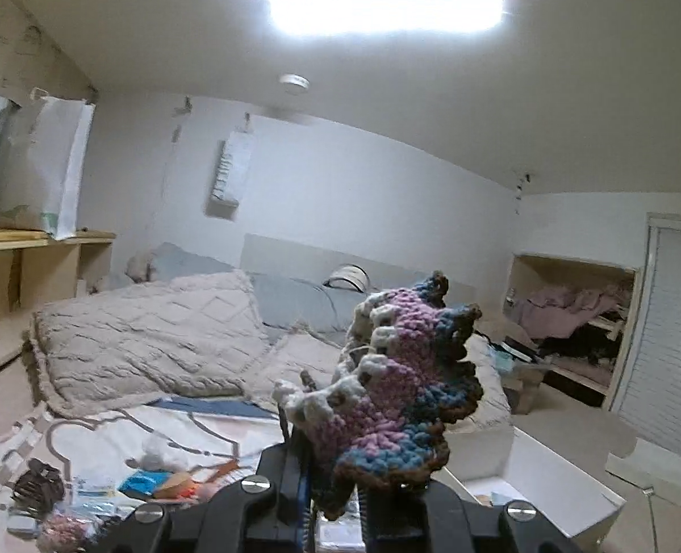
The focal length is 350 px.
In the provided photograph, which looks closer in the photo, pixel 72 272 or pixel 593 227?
pixel 72 272

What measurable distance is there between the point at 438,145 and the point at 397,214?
38.2 centimetres

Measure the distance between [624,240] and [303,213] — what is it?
1.404 meters

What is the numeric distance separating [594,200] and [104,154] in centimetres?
217.5

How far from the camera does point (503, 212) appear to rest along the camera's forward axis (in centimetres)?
176.4

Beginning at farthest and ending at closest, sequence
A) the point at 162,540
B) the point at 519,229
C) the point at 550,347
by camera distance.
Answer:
the point at 519,229 → the point at 550,347 → the point at 162,540

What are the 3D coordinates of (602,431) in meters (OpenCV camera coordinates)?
(0.952, 0.509, 0.899)

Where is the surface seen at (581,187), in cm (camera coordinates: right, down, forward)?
(114.8, -47.3, 135.7)

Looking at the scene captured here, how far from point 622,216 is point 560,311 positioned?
55.7 cm

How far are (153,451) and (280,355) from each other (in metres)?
0.507

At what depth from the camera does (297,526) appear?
0.208 feet

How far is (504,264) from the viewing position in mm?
1791

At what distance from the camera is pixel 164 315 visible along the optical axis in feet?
2.612

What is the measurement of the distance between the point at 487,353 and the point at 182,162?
51.83 inches

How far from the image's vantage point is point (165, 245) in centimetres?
108.1

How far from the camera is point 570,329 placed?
1308 millimetres

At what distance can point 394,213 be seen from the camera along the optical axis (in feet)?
5.164

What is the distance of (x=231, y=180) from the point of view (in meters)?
1.255

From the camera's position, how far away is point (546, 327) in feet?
4.746

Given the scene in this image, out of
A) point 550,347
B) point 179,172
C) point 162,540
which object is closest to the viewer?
point 162,540

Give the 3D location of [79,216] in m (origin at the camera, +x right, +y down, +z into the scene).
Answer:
(-1.093, -0.301, 1.167)

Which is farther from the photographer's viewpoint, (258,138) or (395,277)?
(395,277)

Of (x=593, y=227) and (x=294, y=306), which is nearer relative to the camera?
(x=294, y=306)
